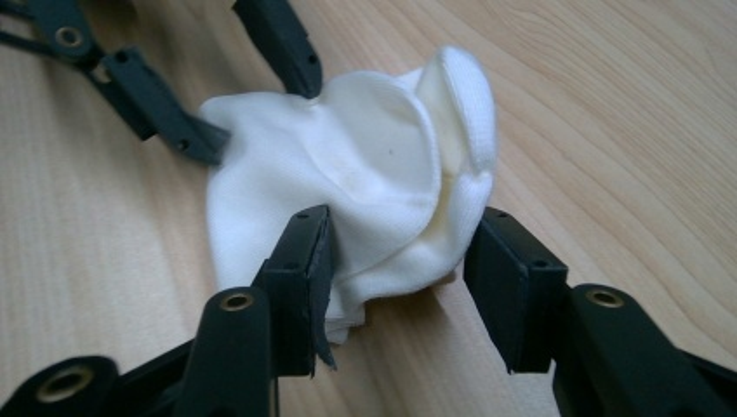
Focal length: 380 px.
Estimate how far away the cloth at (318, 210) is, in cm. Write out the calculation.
Physical size ≈ 7.1 cm
Edge pixels: (209, 235), (495, 172)
Size in the image = √((495 − 209)² + (235 − 172)²) = 293 px
Distance = focal length × physical size / size in the image = 380 × 7.1 / 293 = 9.2 cm
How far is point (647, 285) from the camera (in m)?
0.128
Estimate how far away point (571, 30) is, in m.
0.195
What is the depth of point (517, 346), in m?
0.072
